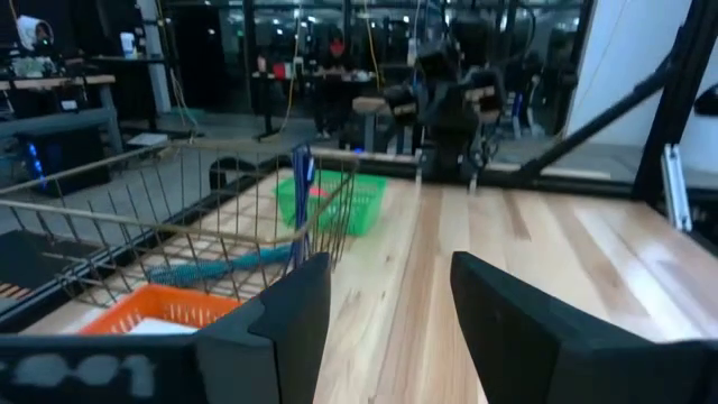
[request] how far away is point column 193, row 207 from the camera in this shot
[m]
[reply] I'd say 0.567 m.
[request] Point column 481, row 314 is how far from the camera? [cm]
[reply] Depth: 8.6 cm.
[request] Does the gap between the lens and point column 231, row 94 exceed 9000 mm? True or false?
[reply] false
